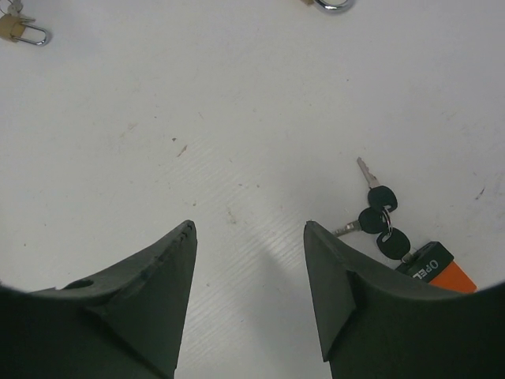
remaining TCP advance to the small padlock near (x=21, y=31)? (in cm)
About 32.1 cm.

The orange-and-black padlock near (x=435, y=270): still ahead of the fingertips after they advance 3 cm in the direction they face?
No.

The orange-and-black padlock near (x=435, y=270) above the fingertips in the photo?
No.

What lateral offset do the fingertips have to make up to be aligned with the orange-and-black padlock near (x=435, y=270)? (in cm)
Right: 13.2 cm.

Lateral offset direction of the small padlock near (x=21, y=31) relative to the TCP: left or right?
Left.

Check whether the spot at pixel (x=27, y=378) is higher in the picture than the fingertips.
No.

